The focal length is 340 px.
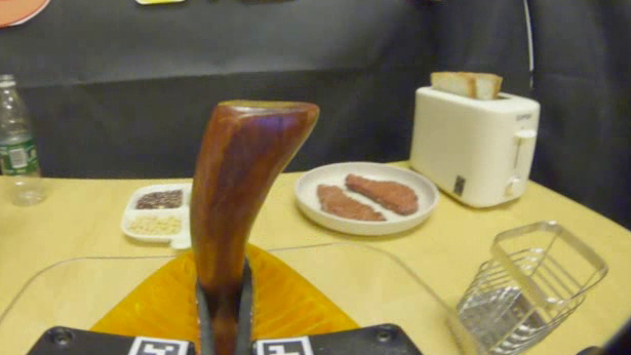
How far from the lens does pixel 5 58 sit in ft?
1.252

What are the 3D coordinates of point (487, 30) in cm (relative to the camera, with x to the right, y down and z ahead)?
(52.7, -41.7, 75.3)

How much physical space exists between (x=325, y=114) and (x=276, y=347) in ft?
2.097

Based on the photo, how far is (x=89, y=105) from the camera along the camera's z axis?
0.504 metres

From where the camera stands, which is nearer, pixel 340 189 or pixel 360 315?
pixel 360 315

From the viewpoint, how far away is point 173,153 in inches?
23.64

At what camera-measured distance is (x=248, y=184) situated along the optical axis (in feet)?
0.280

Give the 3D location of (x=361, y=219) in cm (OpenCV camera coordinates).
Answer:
(6.2, 6.2, 42.6)

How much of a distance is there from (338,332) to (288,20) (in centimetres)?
64.9

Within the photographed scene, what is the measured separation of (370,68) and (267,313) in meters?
0.675

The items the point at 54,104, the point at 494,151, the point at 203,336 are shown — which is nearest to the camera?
the point at 203,336

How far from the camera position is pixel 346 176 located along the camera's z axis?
1.756 ft

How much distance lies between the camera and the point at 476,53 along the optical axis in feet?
2.507

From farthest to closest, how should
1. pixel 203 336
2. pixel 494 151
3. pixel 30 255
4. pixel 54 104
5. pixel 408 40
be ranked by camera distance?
pixel 408 40 > pixel 54 104 > pixel 494 151 > pixel 30 255 > pixel 203 336

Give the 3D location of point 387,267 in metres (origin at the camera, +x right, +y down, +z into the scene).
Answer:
(0.083, 0.111, 0.342)

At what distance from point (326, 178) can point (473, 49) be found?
0.600 meters

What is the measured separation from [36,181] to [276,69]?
19.73 inches

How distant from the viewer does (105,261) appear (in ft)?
0.963

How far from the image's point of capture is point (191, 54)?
54.8 centimetres

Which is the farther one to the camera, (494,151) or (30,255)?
(494,151)

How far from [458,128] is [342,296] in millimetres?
314

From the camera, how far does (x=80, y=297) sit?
0.758ft

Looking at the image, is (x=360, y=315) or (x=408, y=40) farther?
(x=408, y=40)
